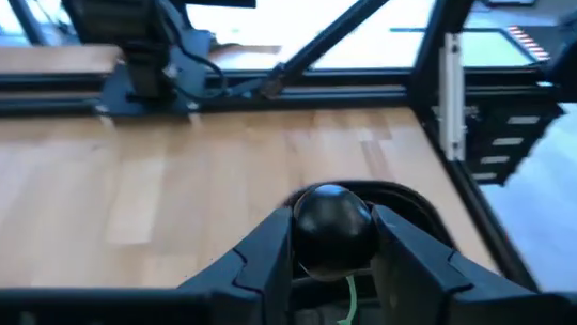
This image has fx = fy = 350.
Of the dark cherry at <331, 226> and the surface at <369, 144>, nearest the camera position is the dark cherry at <331, 226>.
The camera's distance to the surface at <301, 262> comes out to 9.9 centimetres.
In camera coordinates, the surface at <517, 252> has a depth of 33.5 centimetres.
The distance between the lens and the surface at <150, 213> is 35.6 centimetres.
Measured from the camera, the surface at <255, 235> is 8.3 centimetres away.
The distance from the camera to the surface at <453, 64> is 41.7 centimetres.
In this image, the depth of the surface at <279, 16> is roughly 67.5 centimetres.
